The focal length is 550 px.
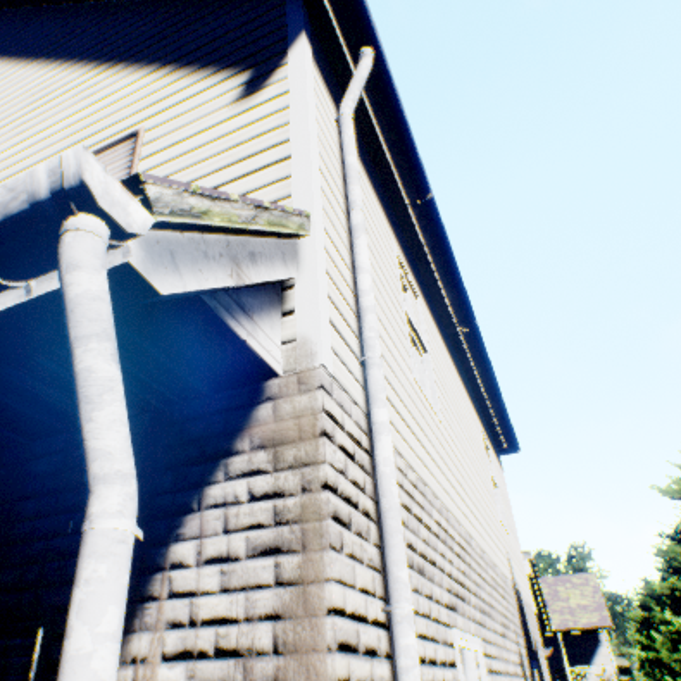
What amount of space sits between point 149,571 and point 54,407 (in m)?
1.00

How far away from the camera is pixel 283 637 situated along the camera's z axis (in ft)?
6.51

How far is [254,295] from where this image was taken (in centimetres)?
254

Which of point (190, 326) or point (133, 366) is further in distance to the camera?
point (133, 366)

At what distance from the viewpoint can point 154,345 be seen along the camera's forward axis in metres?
2.31

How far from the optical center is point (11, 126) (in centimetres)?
550

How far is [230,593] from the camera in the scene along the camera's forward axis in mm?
2143

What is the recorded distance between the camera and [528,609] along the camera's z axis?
949 centimetres

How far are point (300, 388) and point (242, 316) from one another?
438mm

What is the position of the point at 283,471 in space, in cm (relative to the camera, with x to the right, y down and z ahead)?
(-25, 57, 233)

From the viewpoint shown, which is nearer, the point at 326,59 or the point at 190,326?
the point at 190,326

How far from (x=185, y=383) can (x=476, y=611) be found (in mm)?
3563

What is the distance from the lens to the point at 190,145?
3.94 m

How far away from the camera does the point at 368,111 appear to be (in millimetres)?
5163

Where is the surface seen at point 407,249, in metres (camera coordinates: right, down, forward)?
(0.76, -1.06, 6.60)

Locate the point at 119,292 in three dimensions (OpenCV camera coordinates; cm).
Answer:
(-67, -14, 161)

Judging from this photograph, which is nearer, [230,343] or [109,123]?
[230,343]

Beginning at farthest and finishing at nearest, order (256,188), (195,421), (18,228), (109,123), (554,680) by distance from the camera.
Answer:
(554,680)
(109,123)
(256,188)
(195,421)
(18,228)

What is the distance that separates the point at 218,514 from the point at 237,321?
85cm

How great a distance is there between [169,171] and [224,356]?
2.06m

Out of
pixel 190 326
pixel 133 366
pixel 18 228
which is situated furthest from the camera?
pixel 133 366

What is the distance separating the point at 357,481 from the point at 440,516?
196cm

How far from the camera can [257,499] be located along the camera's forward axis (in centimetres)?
231
